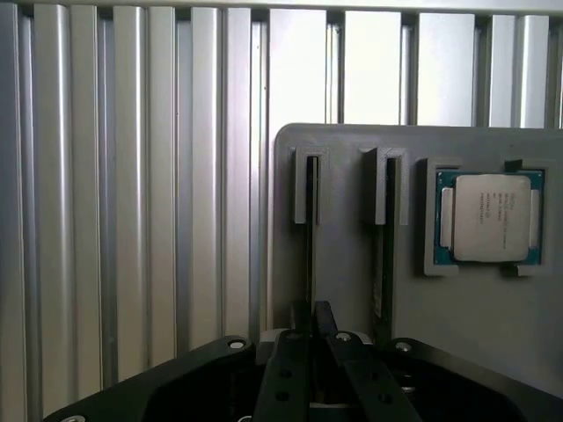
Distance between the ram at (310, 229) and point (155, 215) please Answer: Roughly 3.3 inches in a straight line.
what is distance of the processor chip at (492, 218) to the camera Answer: It's 6.5 inches away.
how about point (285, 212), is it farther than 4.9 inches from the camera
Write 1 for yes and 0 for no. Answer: 1
